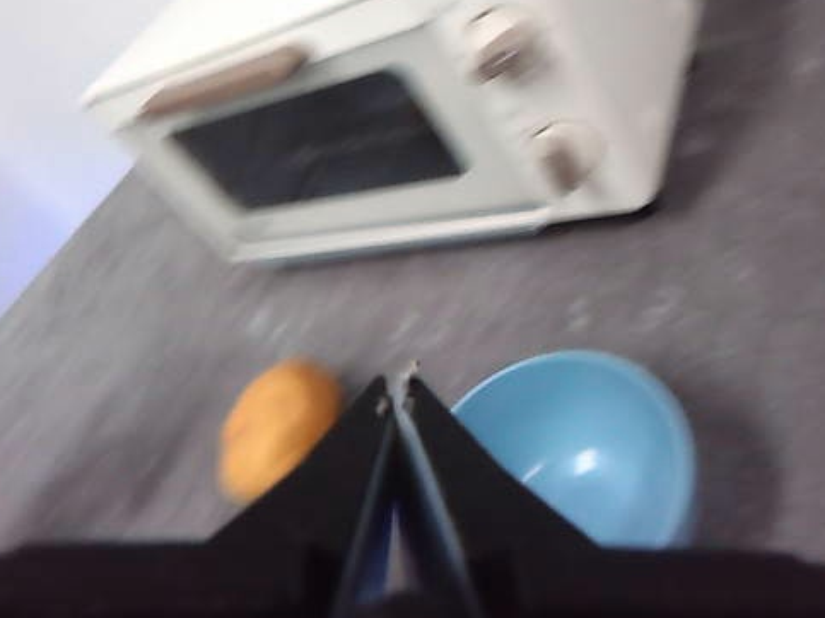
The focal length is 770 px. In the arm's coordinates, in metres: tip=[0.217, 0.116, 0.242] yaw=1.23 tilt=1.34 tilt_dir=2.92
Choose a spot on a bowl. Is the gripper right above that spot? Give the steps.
Bowl: at (578, 444)
Where the gripper would land: below the picture
Offset right in the picture: about -0.007 m
Offset up in the picture: about 0.151 m
Picture right, in the arm's axes = (cos(yaw), sin(yaw)) = (cos(1.23), sin(1.23)) = (0.334, 0.942)
Picture up, in the arm's axes = (-sin(yaw), cos(yaw)) = (-0.942, 0.334)
Move = offset right * picture right + offset up * picture up = -0.007 * (0.334, 0.942) + 0.151 * (-0.942, 0.334) = (-0.145, 0.044) m
New position = tip + move = (0.217, 0.116) + (-0.145, 0.044) = (0.072, 0.160) m
Length of the move = sqrt((-0.145)^2 + 0.044^2) = 0.152 m
Lined up (within 0.02 m)? 0.152 >= 0.02, so no
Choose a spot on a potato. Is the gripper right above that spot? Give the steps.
Potato: at (277, 427)
Where the gripper would land: below the picture
Offset right in the picture: about -0.165 m
Offset up in the picture: about 0.200 m
Picture right, in the arm's axes = (cos(yaw), sin(yaw)) = (cos(1.23), sin(1.23)) = (0.334, 0.942)
Picture up, in the arm's axes = (-sin(yaw), cos(yaw)) = (-0.942, 0.334)
Move = offset right * picture right + offset up * picture up = -0.165 * (0.334, 0.942) + 0.200 * (-0.942, 0.334) = (-0.244, -0.089) m
New position = tip + move = (0.217, 0.116) + (-0.244, -0.089) = (-0.027, 0.027) m
Length of the move = sqrt((-0.244)^2 + (-0.089)^2) = 0.260 m
Lined up (within 0.02 m)? 0.260 >= 0.02, so no
